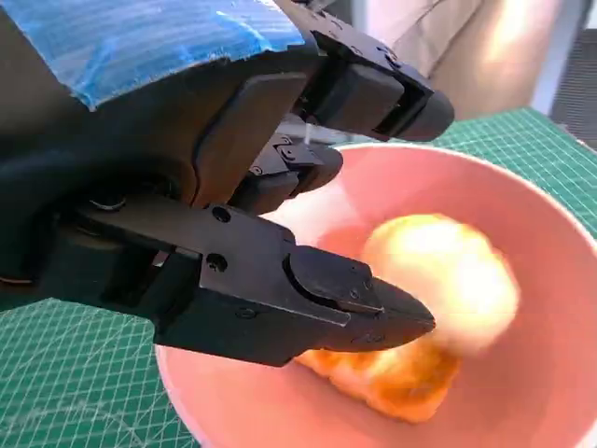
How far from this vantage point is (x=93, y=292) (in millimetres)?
65

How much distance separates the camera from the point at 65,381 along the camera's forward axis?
0.26 metres

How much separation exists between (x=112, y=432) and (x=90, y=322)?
101 millimetres

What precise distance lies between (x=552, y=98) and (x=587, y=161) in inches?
33.22

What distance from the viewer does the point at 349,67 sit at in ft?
0.30

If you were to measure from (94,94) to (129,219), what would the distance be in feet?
0.07

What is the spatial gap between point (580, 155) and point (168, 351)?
0.40 meters

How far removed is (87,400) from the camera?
0.816 feet

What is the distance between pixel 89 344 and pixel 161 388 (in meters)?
0.08

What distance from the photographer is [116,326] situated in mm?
292

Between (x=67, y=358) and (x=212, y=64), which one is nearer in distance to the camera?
(x=212, y=64)

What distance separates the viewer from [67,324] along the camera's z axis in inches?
11.87

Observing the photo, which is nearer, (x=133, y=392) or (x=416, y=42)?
(x=133, y=392)

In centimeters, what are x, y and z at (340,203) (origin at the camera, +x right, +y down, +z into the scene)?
(2.9, -1.6, 24.6)

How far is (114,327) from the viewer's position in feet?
0.96

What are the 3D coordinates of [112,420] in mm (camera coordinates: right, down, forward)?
(-121, 127, 236)

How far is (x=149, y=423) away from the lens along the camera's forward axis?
231mm

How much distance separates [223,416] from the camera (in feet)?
0.47

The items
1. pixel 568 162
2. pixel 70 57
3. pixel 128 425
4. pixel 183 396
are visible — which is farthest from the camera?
pixel 568 162

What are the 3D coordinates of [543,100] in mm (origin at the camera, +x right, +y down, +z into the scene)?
(696, -357, 1025)

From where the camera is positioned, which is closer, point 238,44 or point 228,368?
point 238,44

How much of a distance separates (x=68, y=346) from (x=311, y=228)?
0.21 metres

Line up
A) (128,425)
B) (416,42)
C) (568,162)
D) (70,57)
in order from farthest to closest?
(416,42)
(568,162)
(128,425)
(70,57)
